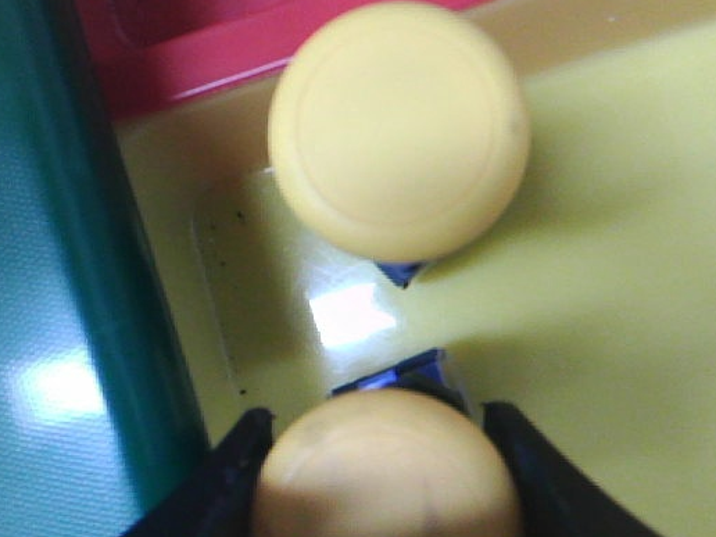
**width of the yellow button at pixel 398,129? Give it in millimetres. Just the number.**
38

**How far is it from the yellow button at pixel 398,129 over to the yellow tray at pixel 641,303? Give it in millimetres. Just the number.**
98

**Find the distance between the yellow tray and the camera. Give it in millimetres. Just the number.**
170

